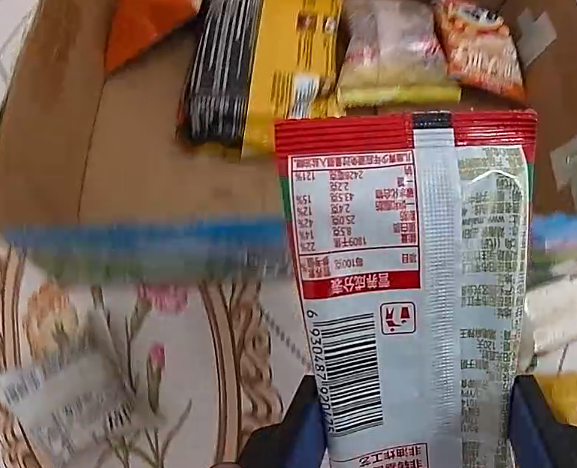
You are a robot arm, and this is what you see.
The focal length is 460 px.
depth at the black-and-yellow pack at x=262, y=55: 30.7 centimeters
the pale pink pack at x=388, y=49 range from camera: 32.0 centimeters
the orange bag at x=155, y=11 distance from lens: 29.2 centimeters
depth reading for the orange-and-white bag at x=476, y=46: 33.1 centimeters
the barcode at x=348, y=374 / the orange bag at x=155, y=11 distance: 28.5 centimeters
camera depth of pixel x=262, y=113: 29.6 centimeters
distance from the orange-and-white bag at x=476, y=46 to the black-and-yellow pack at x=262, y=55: 17.2 centimeters
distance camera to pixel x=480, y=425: 11.1 centimeters
